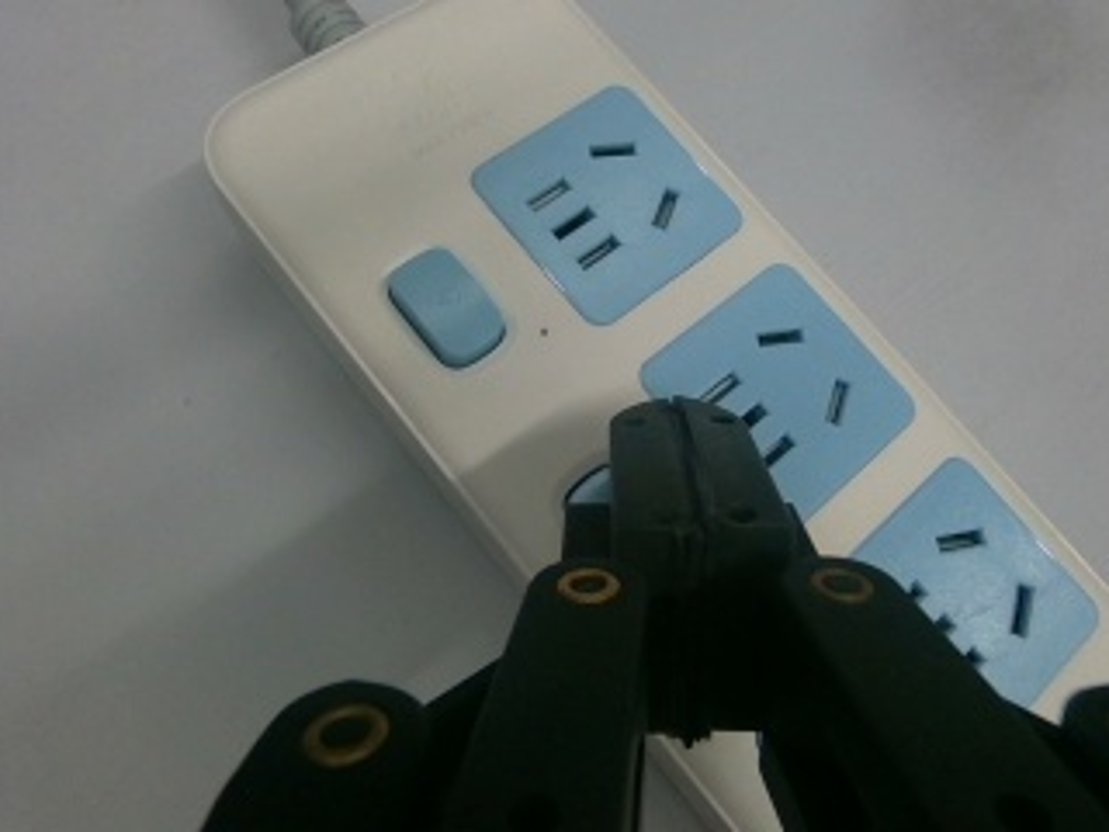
[INFO] 3D dist the blue switch at pixel (441, 310) to the power strip at pixel (369, 192): 2.3 cm
[INFO] the blue switch overall length: 1.8 cm
[INFO] the power strip camera distance: 11.7 cm
[INFO] the blue switch est. width: 1.2 cm
